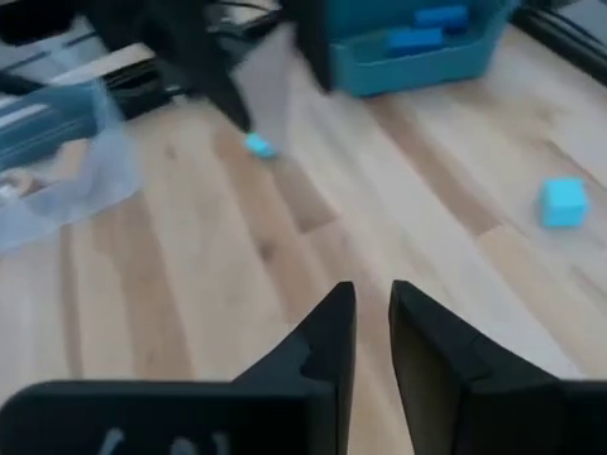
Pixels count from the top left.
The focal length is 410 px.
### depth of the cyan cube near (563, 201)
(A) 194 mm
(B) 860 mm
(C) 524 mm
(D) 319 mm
D

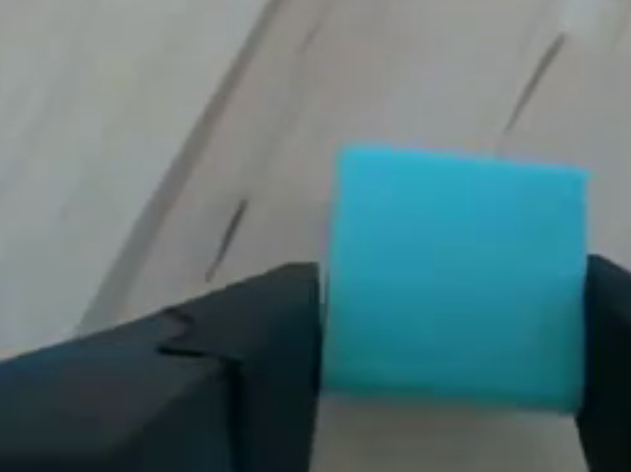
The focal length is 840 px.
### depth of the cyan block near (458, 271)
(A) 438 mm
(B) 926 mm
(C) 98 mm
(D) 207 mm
C

